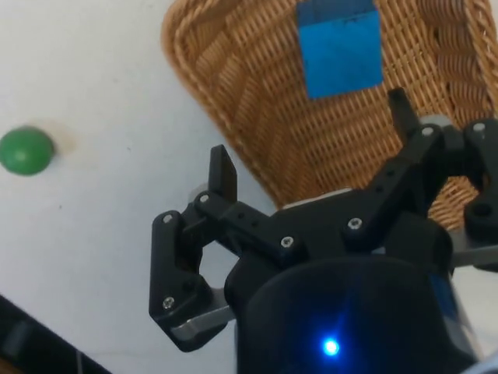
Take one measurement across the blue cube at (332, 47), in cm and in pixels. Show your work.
Actual size ≈ 4.9 cm
Opposite edges: (300, 50), (380, 44)
Size in the image = √((380 − 300)² + (50 − 44)²) = 80 px
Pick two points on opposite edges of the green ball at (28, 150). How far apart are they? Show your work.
Actual size ≈ 4.4 cm
Opposite edges: (28, 126), (28, 175)
Size in the image = 175 − 126 = 49 px
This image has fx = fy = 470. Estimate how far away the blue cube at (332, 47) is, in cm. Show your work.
Depth = focal length × actual size ÷ size in the image = 470 × 4.9 ÷ 80 = 28.8 cm
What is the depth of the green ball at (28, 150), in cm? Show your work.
Depth = focal length × actual size ÷ size in the image = 470 × 4.4 ÷ 49 = 42.2 cm
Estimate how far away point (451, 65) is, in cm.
34.3
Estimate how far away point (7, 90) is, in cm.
40.9
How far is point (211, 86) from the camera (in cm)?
33.1
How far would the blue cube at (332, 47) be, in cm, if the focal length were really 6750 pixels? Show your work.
Depth = focal length × actual size ÷ size in the image = 6750 × 4.9 ÷ 80 = 413.4 cm
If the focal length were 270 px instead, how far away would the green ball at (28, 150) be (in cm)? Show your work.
Depth = focal length × actual size ÷ size in the image = 270 × 4.4 ÷ 49 = 24.2 cm
